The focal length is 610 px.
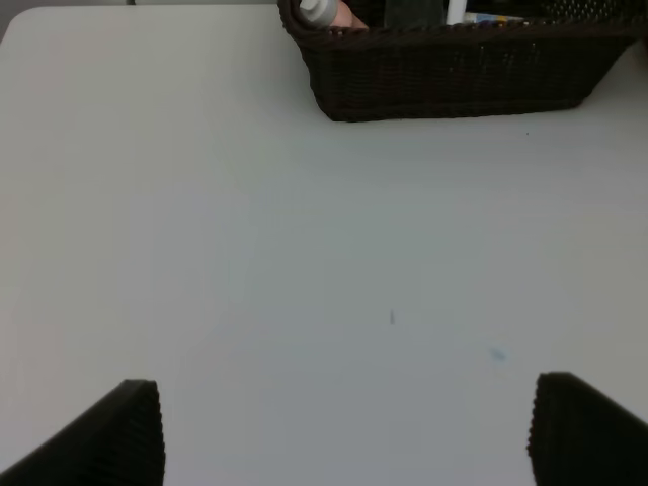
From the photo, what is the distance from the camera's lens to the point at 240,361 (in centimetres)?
40.4

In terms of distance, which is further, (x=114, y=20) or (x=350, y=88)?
(x=114, y=20)

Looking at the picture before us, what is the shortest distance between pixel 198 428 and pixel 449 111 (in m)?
0.32

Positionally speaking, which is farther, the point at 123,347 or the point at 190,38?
the point at 190,38

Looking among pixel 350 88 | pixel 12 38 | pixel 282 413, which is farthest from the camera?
pixel 12 38

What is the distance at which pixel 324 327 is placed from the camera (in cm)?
42.0

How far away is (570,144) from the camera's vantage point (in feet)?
1.72

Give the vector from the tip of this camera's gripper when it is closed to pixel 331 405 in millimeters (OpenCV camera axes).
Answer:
(-2, 70, 263)

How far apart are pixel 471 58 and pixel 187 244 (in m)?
0.25

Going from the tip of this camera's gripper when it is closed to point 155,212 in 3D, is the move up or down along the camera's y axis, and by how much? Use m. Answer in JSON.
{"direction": "up", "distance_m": 0.057}

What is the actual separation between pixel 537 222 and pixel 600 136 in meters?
0.12

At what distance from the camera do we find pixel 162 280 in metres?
0.44

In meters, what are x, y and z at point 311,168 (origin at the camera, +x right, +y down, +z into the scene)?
(-0.015, -0.065, 0.509)

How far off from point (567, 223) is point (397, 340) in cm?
16.9

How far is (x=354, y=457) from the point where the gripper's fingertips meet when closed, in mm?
262

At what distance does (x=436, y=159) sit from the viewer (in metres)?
0.51

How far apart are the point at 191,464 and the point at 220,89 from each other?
13.41 inches

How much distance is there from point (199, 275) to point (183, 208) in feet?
0.22

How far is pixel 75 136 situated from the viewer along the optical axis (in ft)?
1.73

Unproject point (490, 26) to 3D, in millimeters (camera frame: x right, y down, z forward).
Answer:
(107, -146, 412)

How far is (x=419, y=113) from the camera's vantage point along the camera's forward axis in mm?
517

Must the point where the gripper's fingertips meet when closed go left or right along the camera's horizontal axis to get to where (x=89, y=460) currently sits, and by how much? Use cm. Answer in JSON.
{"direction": "left", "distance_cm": 3.9}

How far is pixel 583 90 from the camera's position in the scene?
1.624 feet

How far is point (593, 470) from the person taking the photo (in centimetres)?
9.8

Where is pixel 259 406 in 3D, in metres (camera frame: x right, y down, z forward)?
(-0.044, 0.100, 0.385)

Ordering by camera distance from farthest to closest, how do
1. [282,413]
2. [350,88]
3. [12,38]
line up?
[12,38] > [350,88] > [282,413]

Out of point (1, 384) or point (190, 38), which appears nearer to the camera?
point (1, 384)
